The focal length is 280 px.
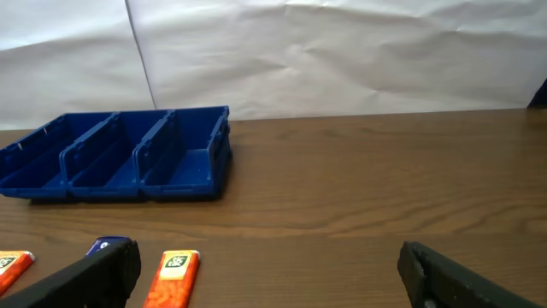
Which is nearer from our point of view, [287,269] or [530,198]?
[287,269]

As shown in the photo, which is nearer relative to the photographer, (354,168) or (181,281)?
(181,281)

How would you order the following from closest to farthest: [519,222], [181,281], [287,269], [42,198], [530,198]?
[181,281], [287,269], [519,222], [530,198], [42,198]

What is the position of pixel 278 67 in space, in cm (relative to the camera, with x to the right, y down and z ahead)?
(1.2, -17.5, 54.7)

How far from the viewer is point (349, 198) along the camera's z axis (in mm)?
374

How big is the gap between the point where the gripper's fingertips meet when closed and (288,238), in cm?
22.9

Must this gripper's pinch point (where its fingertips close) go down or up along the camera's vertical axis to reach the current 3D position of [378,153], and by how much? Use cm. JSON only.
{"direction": "up", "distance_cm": 3.6}

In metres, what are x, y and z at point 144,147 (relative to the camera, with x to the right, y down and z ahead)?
(-0.167, -0.012, 0.365)

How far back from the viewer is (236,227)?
33.9cm

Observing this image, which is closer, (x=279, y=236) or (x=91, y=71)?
(x=279, y=236)

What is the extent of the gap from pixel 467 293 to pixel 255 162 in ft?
1.33

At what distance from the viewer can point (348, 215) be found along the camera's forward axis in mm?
345

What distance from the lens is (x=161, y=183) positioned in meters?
0.40

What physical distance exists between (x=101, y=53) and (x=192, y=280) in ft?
1.62

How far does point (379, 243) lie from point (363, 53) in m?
0.37

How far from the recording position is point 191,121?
1.562ft

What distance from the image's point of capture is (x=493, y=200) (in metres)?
0.35

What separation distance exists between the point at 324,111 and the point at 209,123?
250 millimetres

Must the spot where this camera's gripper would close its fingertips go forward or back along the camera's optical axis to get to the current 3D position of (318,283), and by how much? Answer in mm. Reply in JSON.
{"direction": "forward", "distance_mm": 168}

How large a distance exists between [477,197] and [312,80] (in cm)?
34.1

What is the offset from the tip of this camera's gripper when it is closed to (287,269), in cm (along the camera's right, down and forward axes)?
(1.5, 8.3, 18.4)

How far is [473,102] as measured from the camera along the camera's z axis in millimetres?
582

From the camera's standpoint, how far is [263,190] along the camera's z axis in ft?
1.30

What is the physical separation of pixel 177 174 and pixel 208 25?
279mm

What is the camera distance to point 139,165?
14.08 inches

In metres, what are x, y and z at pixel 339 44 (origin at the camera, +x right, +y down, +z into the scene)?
(0.127, -0.211, 0.523)

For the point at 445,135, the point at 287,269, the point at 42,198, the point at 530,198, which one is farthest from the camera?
the point at 445,135
